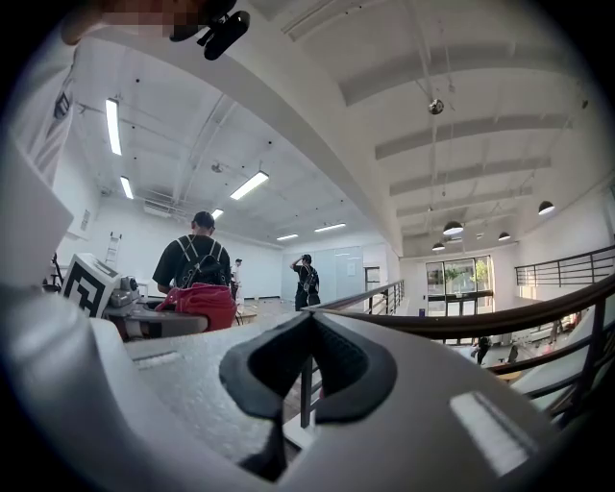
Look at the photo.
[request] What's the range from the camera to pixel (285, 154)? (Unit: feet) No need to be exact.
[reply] About 9 feet.
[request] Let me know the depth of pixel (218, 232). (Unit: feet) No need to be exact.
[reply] About 17 feet.
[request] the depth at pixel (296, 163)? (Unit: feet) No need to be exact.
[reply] About 10 feet.
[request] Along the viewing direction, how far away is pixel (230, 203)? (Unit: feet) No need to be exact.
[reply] About 15 feet.
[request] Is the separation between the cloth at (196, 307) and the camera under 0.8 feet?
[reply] Yes.
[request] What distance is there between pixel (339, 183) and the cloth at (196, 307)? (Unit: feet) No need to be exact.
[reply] About 5 feet.
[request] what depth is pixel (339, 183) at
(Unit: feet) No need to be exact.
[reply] About 5 feet.
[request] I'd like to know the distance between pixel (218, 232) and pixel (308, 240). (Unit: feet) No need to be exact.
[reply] About 13 feet.
